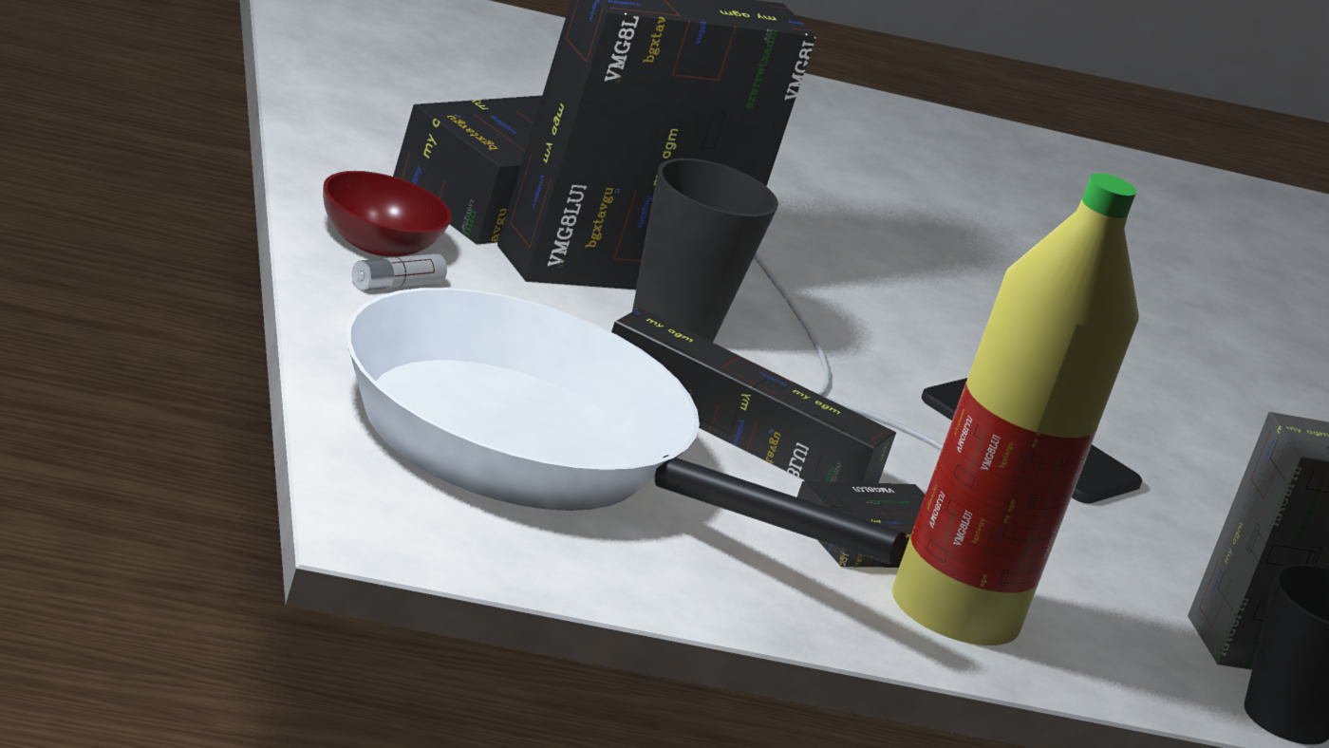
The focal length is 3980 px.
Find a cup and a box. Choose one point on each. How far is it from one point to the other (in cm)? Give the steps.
Cup: at (701, 242), depth ≈ 278.5 cm
Box: at (644, 118), depth ≈ 282.2 cm
Difference in the image plane ≈ 9.8 cm
Depth difference = 282.2 - 278.5 = 3.7 cm
Total distance = √(difference in the image plane² + depth difference²) = √(9.8² + 3.7²) = 10.5 cm
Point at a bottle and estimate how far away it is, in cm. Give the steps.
Position in the image: (1023, 426)
Opposite edges: (945, 635), (1117, 176)
Span in pixels = √((1117 - 945)² + (635 - 176)²) = 490 px
True span ≈ 31.8 cm
Depth = focal length · true span / span in pixels = 3980 · 31.8 / 490 = 258.3 cm
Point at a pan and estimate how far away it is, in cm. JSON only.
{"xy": [552, 412], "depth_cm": 266.3}
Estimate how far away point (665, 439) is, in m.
2.63
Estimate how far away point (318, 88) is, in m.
3.06
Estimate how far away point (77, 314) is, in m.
4.02
